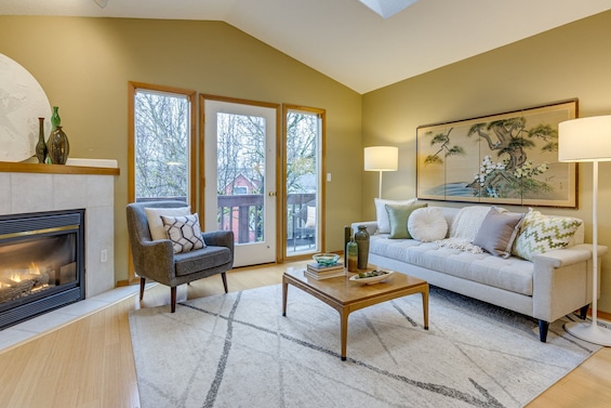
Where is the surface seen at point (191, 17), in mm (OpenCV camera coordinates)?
(-1257, -2059, 3500)

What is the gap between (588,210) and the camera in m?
2.64

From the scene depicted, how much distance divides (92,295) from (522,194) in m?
4.13

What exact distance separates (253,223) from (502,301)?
277 cm

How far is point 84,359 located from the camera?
1.93m

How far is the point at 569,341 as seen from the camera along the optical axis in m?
2.17

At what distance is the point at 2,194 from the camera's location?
2.26 m

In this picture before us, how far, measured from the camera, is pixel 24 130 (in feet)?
8.80

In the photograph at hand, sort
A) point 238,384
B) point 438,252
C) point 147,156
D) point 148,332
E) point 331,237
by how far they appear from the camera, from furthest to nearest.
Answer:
point 331,237 → point 147,156 → point 438,252 → point 148,332 → point 238,384

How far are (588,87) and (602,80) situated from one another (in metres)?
0.09

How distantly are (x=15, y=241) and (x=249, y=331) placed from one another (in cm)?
189

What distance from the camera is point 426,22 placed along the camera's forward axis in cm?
304

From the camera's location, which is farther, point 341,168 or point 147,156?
point 341,168

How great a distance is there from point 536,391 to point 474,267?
0.99 metres

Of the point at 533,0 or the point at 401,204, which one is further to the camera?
the point at 401,204

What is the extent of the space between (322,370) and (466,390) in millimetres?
743

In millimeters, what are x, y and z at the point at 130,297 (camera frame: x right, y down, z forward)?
(-1622, 860, 2964)

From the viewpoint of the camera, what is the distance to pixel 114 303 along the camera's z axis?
2808 millimetres

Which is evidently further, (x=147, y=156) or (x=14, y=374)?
(x=147, y=156)

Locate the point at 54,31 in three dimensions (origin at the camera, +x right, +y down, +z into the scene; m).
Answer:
(-2.27, -1.56, 2.86)

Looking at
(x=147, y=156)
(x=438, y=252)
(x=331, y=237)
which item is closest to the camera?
(x=438, y=252)

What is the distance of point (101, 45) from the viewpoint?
3.08 meters

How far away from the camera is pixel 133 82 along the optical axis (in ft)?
10.6
